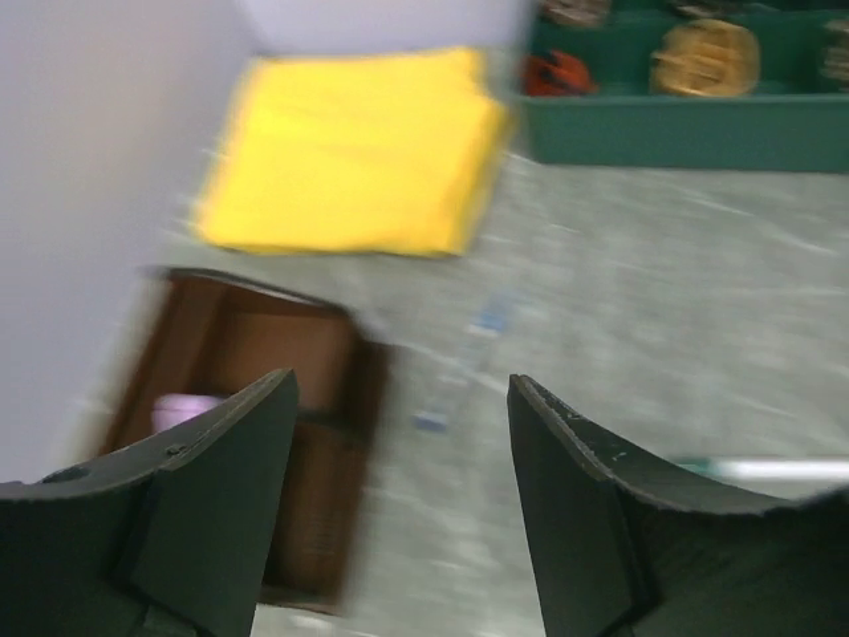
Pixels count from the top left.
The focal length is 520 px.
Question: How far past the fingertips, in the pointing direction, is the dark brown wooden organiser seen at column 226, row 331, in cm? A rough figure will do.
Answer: About 15 cm

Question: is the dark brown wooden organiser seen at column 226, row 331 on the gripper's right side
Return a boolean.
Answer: False

